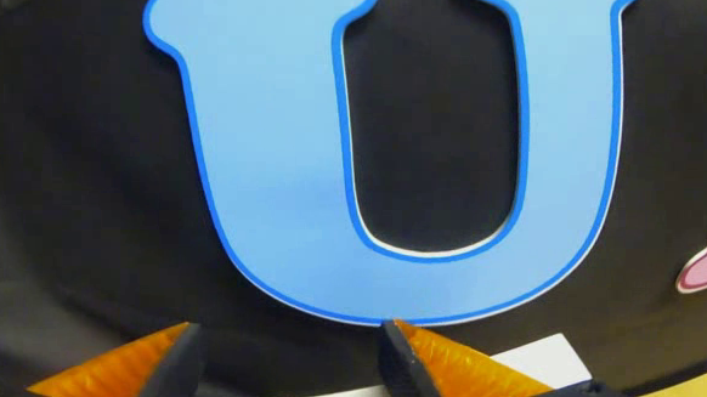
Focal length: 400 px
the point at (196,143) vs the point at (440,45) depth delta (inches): 1.9
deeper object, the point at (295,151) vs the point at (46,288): point at (46,288)
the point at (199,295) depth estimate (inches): 13.1
